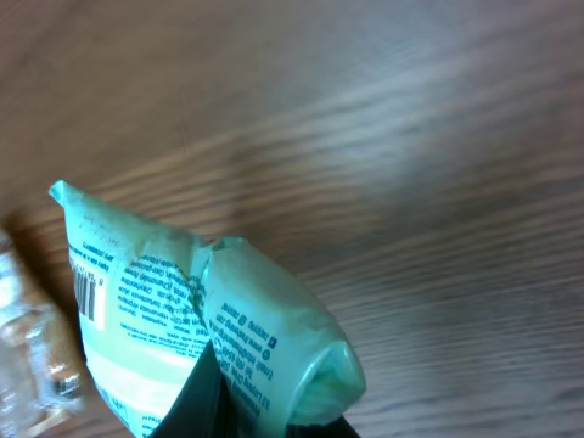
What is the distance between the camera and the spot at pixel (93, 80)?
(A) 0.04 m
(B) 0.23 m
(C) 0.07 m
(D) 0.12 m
B

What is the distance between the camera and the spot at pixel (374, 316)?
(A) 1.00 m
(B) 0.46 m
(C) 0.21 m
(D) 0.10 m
C

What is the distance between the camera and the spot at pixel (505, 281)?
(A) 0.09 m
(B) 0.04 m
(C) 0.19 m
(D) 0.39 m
C

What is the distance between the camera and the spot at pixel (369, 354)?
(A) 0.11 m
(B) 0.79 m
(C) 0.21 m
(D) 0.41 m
C

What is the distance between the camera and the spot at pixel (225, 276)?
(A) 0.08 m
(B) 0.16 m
A

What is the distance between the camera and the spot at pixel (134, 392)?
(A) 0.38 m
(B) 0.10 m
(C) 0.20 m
B

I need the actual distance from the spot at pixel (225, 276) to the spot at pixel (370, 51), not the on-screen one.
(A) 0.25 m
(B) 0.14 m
B

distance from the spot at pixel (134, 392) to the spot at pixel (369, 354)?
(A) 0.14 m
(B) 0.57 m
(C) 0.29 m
A

